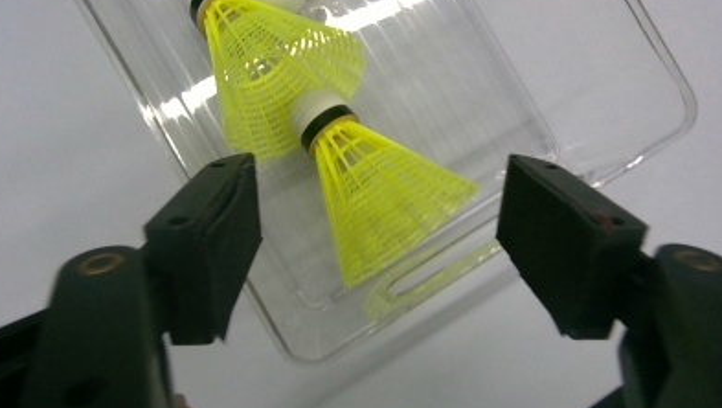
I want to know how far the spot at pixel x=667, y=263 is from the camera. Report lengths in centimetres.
7.2 centimetres.
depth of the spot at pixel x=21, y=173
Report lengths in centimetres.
17.8 centimetres.
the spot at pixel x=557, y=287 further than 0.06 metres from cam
Yes.
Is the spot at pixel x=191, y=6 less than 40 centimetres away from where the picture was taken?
Yes.
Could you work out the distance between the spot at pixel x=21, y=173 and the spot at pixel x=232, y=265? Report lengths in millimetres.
157 millimetres.
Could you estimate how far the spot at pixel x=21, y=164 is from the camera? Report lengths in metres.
0.178 metres.
